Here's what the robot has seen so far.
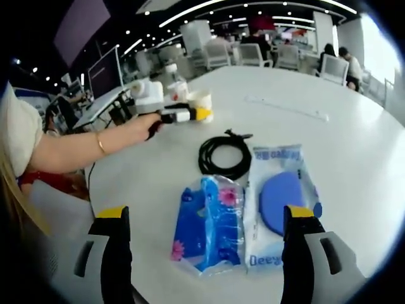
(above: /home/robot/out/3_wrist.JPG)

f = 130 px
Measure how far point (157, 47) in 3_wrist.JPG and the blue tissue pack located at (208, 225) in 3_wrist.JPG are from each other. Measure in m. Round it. 5.95 m
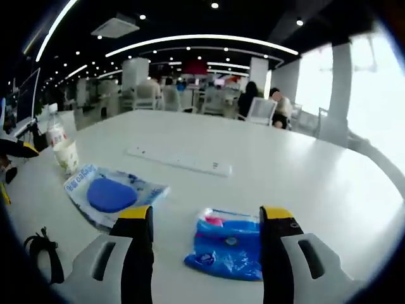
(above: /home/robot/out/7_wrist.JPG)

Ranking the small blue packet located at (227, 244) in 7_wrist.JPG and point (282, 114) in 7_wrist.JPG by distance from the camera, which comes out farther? point (282, 114) in 7_wrist.JPG
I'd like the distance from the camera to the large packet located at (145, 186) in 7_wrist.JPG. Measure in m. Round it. 0.22 m
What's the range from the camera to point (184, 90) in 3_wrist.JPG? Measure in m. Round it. 0.37 m
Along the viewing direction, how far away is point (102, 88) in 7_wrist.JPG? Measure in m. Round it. 3.46 m
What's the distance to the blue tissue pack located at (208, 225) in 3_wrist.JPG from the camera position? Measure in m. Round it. 0.14 m
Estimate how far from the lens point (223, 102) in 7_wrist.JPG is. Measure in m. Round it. 2.67 m
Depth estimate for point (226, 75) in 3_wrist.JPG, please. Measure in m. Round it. 0.73 m
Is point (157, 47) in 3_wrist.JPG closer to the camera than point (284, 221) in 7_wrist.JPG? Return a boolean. false
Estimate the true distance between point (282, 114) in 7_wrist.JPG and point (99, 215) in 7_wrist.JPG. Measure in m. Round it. 2.56 m
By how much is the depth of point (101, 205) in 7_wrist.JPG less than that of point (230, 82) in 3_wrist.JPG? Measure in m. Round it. 0.45 m
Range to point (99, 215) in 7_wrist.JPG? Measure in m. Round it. 0.14 m
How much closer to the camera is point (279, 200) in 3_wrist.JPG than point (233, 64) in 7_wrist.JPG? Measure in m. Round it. 4.61 m
